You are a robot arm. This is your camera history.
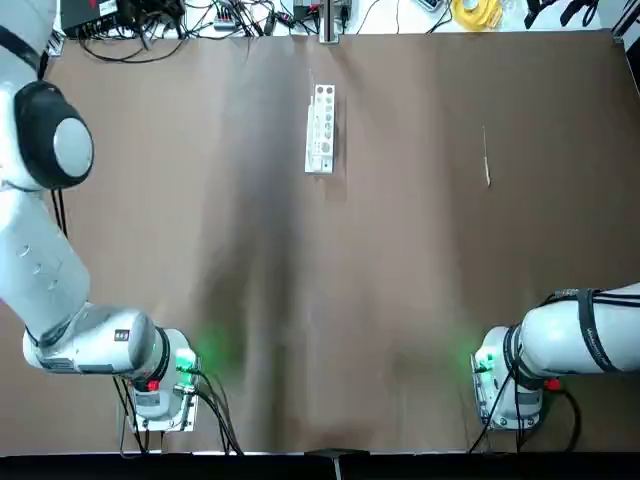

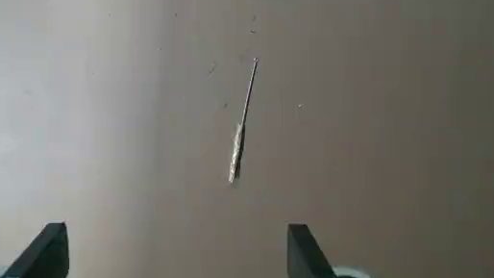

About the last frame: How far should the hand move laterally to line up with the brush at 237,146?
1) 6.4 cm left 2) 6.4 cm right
2)
